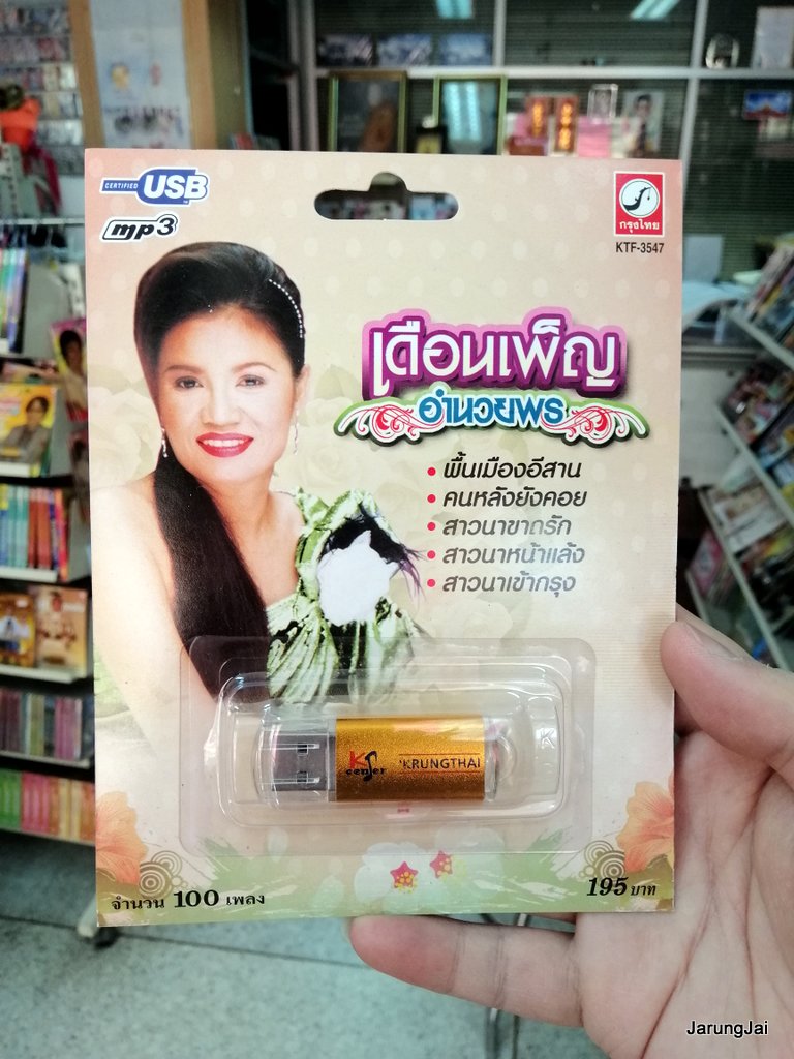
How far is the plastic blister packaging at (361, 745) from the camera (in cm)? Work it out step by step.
Endpoints: (180, 745), (591, 745)
True size ≈ 8.9 cm
Size in pixels = 591 - 180 = 411 px
Focal length ≈ 790 px
Distance from the camera = focal length × true size / size in pixels = 790 × 8.9 / 411 = 17.1 cm
